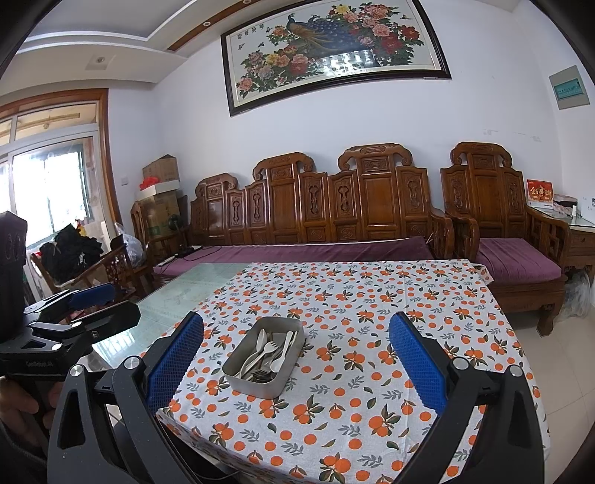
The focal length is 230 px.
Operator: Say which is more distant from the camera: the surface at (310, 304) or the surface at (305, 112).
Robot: The surface at (305, 112)
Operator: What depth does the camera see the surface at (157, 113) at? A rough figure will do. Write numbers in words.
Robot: Two hundred two centimetres
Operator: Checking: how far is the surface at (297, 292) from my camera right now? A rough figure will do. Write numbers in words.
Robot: Seventy-eight centimetres
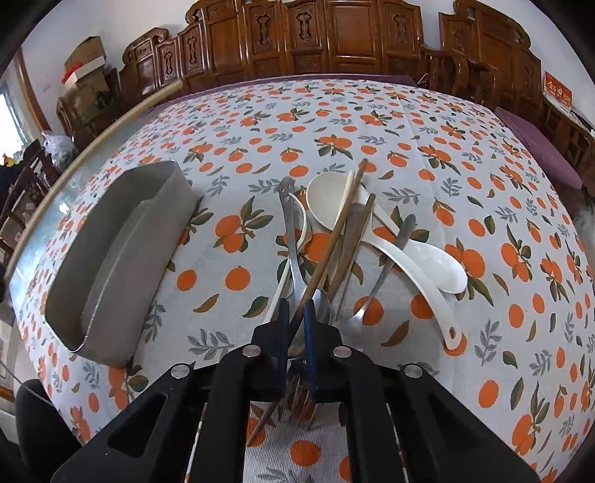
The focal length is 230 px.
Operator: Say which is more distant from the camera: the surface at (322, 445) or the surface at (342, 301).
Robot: The surface at (342, 301)
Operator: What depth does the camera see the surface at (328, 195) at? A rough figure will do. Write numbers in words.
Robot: Nineteen centimetres
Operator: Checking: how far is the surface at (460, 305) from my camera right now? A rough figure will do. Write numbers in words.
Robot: Fourteen centimetres
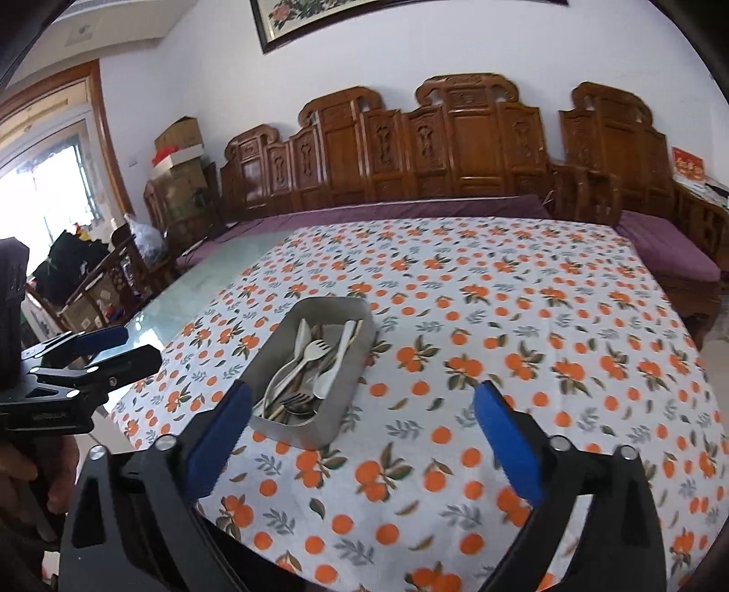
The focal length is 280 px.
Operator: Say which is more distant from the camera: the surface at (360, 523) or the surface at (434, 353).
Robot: The surface at (434, 353)
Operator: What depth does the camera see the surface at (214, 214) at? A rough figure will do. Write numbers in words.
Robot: One hundred eighty-two centimetres
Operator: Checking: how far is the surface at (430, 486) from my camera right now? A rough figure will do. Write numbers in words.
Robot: Twenty-two centimetres
